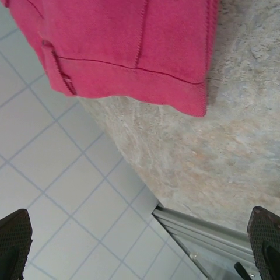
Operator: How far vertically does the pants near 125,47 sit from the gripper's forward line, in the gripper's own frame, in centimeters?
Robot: up 6.1cm
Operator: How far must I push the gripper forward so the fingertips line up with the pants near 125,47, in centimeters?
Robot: 9.0cm
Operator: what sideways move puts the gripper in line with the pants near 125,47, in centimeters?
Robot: left 0.9cm
